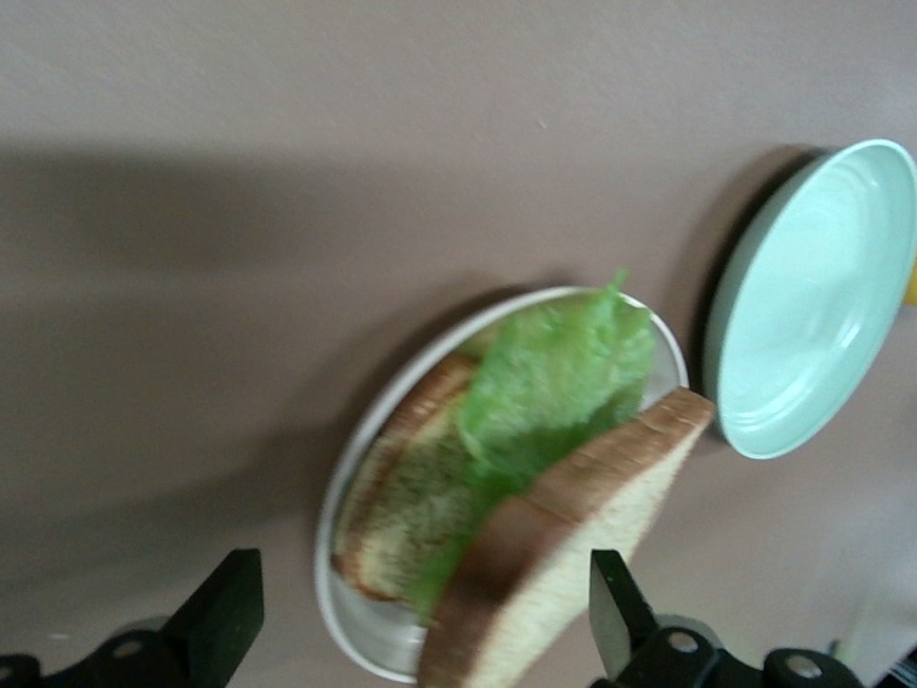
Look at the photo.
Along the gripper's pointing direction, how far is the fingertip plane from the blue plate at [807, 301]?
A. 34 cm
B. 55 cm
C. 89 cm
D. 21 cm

D. 21 cm

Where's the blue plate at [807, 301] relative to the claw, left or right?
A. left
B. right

B. right

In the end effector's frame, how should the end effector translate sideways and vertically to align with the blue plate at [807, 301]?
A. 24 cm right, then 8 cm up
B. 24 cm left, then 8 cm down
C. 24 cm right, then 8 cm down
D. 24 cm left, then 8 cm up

A. 24 cm right, then 8 cm up

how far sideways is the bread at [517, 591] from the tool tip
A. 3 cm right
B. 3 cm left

A. 3 cm right

